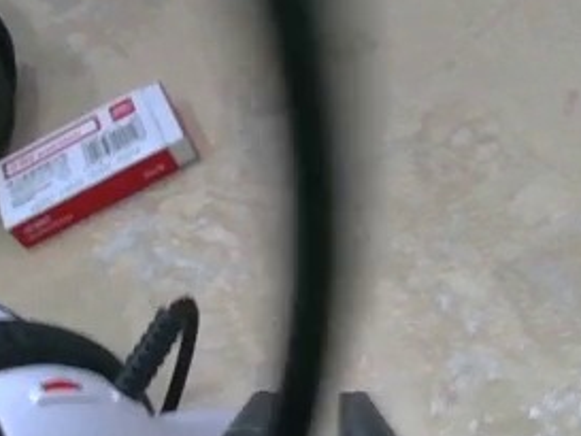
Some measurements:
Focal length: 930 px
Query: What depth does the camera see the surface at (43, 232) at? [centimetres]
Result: 35.7 cm.
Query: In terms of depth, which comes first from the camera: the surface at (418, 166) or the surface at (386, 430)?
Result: The surface at (386, 430).
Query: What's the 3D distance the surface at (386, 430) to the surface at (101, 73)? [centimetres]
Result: 32.1 cm.
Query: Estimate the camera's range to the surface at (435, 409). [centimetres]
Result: 26.9 cm.
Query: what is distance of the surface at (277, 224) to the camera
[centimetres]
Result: 33.1 cm.
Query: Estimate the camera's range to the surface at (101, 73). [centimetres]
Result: 41.5 cm.
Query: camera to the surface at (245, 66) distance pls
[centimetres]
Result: 38.8 cm.
